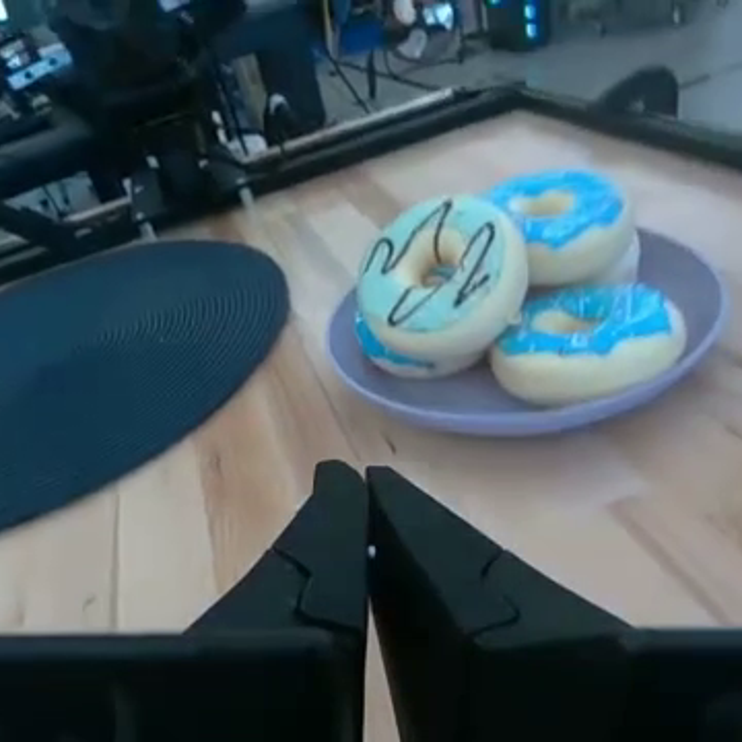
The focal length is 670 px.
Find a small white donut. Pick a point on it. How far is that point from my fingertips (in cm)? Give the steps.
Where the fingertips would meet: pixel (363, 493), depth ≈ 10.9 cm
Small white donut: pixel (442, 285), depth ≈ 30.6 cm
Ahead = object depth − fingertip depth = 30.6 − 10.9 = 19.7 cm
Right of the fingertips ≈ 5.5 cm
Down from the fingertips ≈ -6.1 cm
Straight-line distance = √(ahead² + right² + down²) = √(19.7² + 5.5² + (-6.1)²) = 21.3 cm
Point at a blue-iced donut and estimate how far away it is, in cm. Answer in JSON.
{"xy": [569, 207], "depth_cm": 33.4}
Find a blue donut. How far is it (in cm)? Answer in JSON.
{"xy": [623, 310], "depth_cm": 28.8}
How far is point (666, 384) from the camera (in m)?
0.27
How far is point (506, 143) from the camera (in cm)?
63.7
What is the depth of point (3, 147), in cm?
99.0
